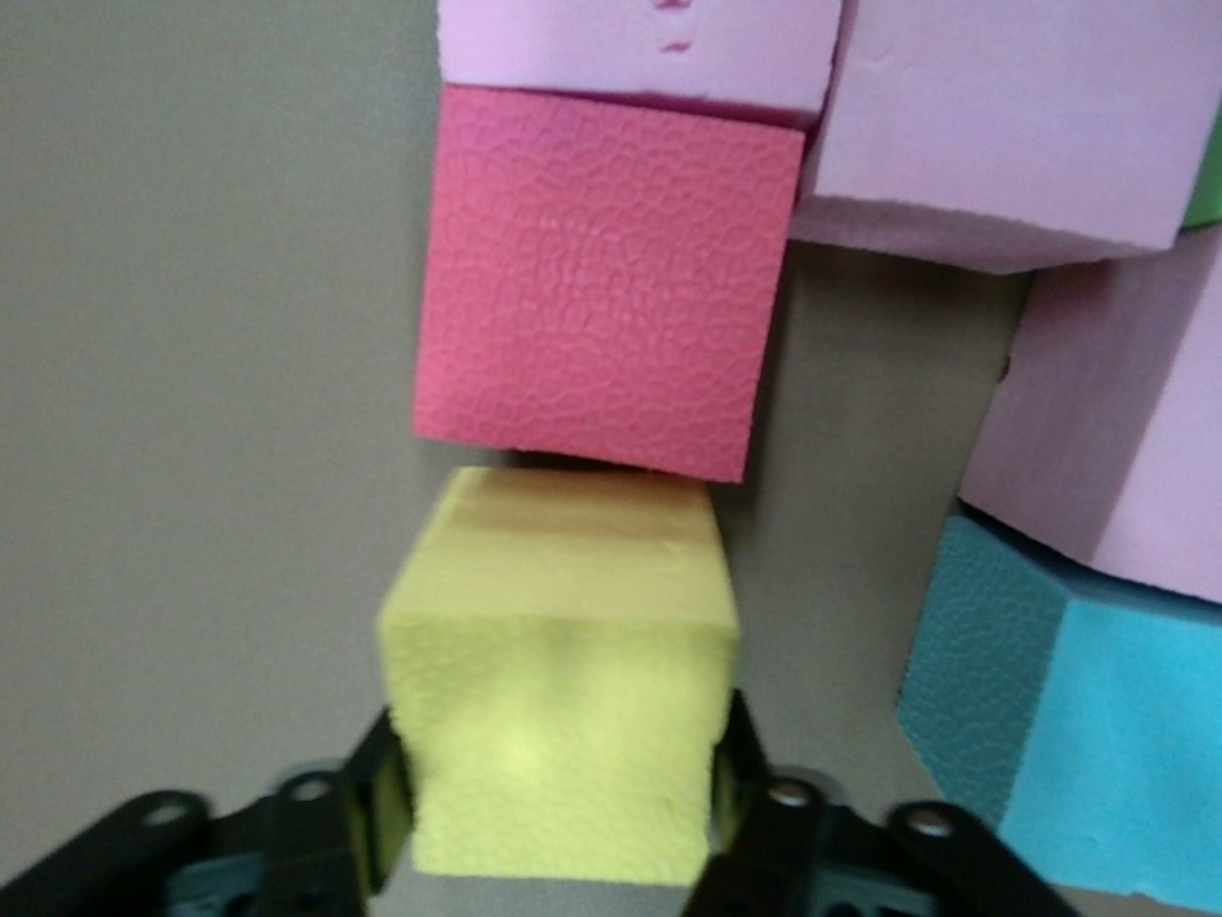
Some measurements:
If the image were flipped only top to bottom, which side of the pink cube seen at 1096,457 would the pink block seen at 608,237 be on, left or right?
Answer: left
Packing a shelf left to right in the order shown in the photo, does the yellow block seen at 558,625 go in before or after the pink cube seen at 1096,457?
Answer: before
Would moving the gripper rightward in the image take it from the light blue block seen at 1062,692 toward the pink block seen at 608,237?
Answer: no
If the light blue block seen at 1062,692 were mistakenly moved to exactly where the yellow block seen at 558,625 is, would it shift to the left or right?
Answer: left
